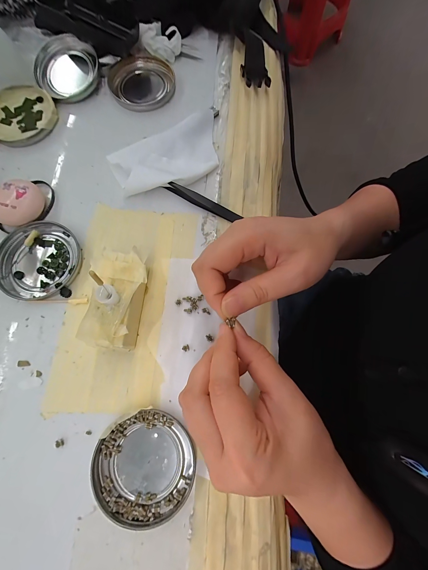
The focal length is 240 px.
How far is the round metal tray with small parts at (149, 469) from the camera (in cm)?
19.2
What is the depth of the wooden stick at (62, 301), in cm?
22.6
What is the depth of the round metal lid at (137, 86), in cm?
29.1
